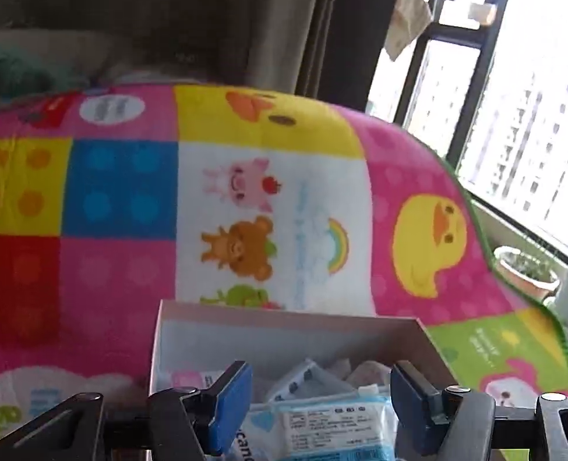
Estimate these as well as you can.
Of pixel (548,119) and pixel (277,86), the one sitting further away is pixel (548,119).
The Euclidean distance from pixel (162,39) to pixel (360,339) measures 92.3 cm.
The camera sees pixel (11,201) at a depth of 31.1 cm.
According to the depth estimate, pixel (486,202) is 237.9 cm from the camera.
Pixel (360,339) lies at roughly 31.5 cm from the camera.
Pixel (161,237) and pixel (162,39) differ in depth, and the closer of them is pixel (161,237).
